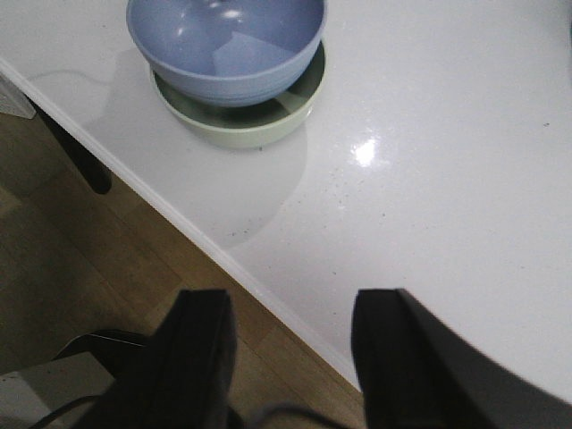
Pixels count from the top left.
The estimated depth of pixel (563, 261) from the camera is 327 millimetres.
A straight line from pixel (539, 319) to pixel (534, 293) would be 18 millimetres long.
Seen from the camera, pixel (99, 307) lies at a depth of 1054 millimetres.
